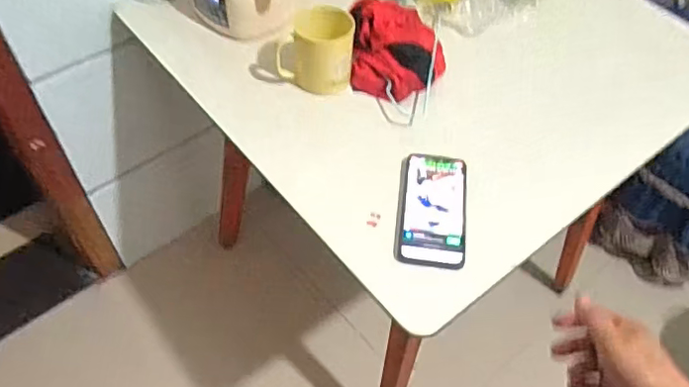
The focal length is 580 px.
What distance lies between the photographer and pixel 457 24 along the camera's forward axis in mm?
998

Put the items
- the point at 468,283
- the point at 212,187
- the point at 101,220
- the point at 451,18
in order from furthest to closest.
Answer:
the point at 212,187 → the point at 101,220 → the point at 451,18 → the point at 468,283

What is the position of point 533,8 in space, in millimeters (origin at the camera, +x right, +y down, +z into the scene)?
(335, -329, 1024)

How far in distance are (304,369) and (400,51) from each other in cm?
79.1

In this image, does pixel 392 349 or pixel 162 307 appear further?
pixel 162 307

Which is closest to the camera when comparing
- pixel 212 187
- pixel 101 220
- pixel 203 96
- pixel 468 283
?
pixel 468 283

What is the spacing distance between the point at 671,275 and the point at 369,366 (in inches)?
32.63

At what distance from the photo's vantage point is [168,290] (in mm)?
1513

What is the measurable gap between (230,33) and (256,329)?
0.843 metres

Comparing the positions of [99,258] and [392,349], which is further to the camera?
[99,258]

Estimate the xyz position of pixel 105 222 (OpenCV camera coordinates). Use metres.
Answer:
(-0.529, 0.064, 1.294)

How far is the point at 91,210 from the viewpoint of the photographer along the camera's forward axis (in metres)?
1.257

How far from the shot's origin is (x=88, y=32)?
102.5cm

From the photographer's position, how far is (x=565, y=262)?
54.66 inches

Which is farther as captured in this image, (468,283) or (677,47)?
(677,47)

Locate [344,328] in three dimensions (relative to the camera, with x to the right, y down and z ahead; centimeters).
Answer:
(-0.1, 33.3, 142.9)

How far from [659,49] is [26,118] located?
1.124 metres

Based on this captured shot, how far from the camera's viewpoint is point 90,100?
1.106 m

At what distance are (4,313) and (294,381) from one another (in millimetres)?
730

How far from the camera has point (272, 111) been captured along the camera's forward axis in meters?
0.870

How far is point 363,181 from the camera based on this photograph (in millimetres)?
794

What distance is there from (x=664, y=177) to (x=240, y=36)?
101.8cm

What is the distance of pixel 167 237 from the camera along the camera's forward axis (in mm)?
1511
